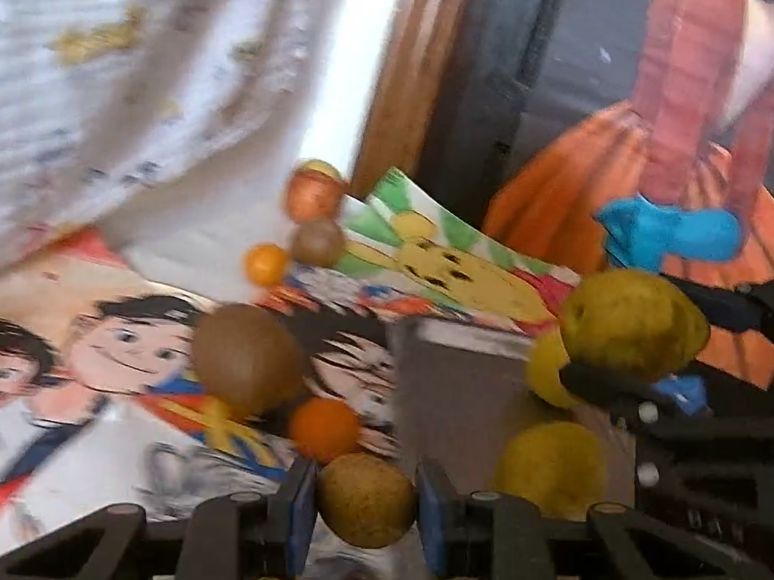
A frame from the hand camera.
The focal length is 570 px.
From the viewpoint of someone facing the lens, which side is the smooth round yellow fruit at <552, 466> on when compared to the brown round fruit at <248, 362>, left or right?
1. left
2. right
1
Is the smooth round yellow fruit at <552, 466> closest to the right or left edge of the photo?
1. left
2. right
2
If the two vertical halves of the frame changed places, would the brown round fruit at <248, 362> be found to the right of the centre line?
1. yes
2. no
1
